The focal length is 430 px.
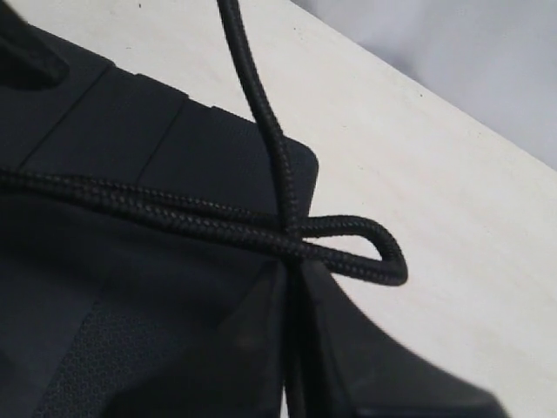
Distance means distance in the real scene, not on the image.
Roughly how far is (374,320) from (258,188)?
11.8 cm

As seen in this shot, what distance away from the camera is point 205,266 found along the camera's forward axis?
15.2cm

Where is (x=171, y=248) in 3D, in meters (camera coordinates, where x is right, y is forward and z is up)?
(-0.037, 0.150, -0.020)

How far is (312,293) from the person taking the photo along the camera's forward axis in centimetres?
9.3

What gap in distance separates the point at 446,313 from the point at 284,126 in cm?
17.1

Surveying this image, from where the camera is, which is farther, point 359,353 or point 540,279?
point 540,279

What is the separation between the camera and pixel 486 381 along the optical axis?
0.820 feet

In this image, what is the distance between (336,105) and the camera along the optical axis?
368mm

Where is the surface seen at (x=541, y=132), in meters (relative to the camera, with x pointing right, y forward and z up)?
(0.257, 0.422, 0.058)

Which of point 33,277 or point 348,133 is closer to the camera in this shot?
point 33,277

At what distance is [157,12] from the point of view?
357 mm

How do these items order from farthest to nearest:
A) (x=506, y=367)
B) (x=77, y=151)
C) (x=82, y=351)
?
(x=506, y=367) > (x=77, y=151) > (x=82, y=351)

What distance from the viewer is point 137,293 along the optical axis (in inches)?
5.45

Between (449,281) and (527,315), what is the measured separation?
2.40 inches

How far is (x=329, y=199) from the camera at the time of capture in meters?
0.29

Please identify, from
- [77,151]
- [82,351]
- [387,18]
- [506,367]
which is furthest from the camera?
[387,18]

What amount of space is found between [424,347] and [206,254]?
0.16 metres

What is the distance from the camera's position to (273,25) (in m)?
0.41

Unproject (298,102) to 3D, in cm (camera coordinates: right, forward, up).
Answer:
(1.7, 35.1, 7.4)

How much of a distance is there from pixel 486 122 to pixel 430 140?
0.10m

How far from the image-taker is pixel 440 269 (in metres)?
0.29

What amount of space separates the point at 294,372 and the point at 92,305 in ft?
0.22

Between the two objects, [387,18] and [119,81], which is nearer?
[119,81]
